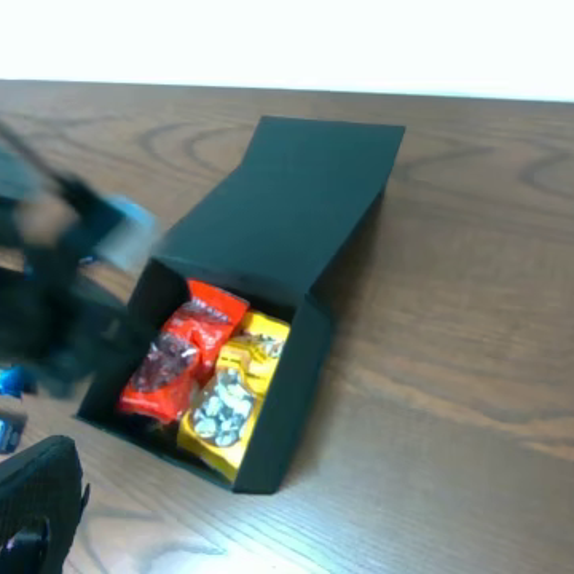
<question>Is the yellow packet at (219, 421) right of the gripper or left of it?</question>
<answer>left</answer>
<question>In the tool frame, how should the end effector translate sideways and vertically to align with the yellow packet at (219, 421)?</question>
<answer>left: 9.8 centimetres, down: 23.7 centimetres</answer>
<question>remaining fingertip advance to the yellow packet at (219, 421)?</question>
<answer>30.3 centimetres</answer>
